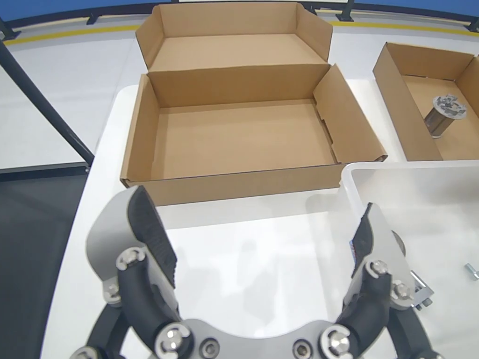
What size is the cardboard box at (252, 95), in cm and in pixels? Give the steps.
Real span ≈ 31.4 cm
Edge pixels: (135, 107), (347, 87)
Span in the image = √((347 − 135)² + (107 − 87)²) = 213 px
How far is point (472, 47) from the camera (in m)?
1.65
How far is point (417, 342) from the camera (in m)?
0.07
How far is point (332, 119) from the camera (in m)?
0.36
